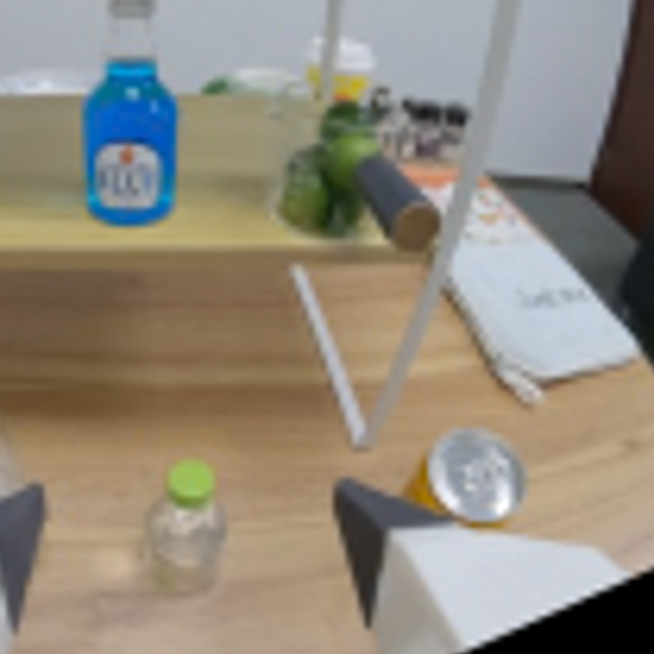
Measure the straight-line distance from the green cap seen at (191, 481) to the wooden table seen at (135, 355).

19.8 cm

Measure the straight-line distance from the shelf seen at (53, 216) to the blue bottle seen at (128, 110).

6.3 cm

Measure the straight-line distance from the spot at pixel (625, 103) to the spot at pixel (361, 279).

278.2 cm

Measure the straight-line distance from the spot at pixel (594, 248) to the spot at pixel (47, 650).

264.4 cm

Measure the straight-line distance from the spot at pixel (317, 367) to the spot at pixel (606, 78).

287.2 cm

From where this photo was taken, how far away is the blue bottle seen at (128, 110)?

18.5 cm

